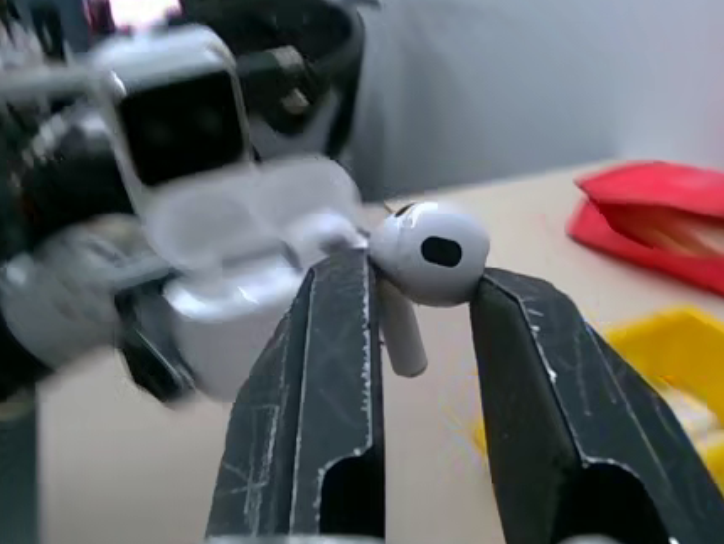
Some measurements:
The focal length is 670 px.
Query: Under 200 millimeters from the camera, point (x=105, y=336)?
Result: no
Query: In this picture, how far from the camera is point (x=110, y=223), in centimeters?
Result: 28.7 centimeters
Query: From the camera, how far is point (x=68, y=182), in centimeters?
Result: 26.9 centimeters
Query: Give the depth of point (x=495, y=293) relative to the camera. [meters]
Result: 0.086 meters
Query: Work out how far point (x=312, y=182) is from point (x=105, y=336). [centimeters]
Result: 14.6 centimeters
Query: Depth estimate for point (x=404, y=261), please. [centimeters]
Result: 9.7 centimeters
